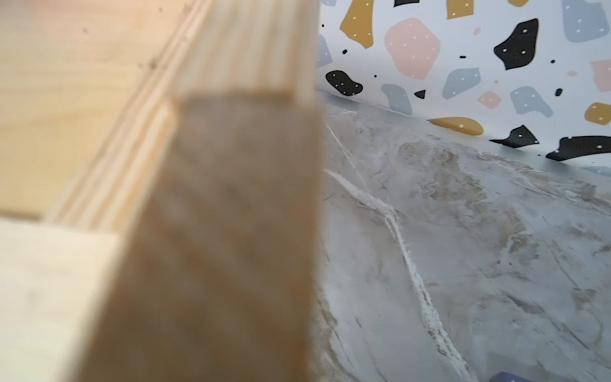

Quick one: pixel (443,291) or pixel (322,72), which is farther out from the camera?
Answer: Pixel (322,72)
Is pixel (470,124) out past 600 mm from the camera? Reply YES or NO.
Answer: NO
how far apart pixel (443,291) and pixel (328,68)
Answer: 281 mm
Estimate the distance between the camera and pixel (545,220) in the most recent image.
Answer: 308 mm
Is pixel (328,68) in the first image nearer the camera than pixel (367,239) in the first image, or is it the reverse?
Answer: Pixel (367,239) in the first image
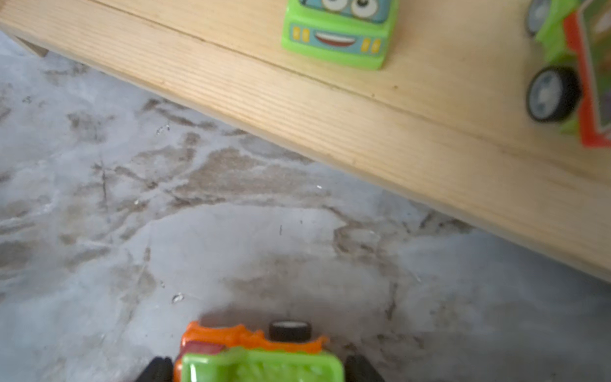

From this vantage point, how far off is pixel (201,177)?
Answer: 117 mm
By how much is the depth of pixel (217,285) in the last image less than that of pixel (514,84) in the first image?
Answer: 243 mm
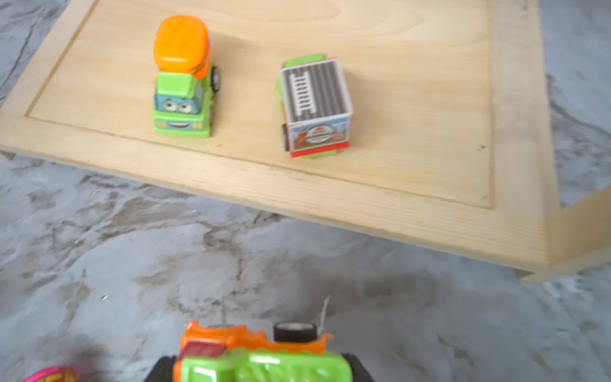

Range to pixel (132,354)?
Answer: 147 mm
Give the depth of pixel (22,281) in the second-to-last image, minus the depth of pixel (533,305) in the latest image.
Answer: -54 mm
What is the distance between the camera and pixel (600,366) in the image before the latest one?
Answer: 106 mm
